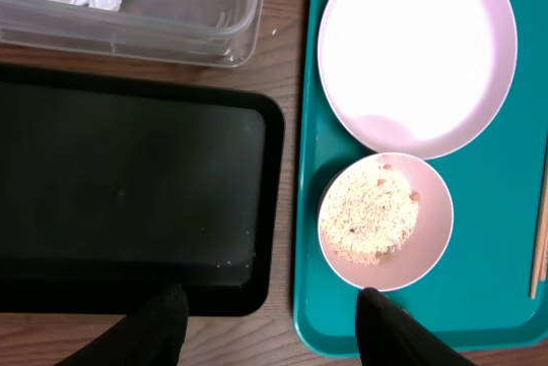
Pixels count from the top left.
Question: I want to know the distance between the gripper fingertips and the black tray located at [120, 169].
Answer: 23.5cm

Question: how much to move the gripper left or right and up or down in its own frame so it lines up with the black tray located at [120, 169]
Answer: left 13.2cm, then down 4.1cm

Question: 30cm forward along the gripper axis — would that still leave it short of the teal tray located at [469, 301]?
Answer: no

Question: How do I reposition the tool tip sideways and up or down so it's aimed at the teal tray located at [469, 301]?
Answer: right 21.3cm, then down 19.8cm

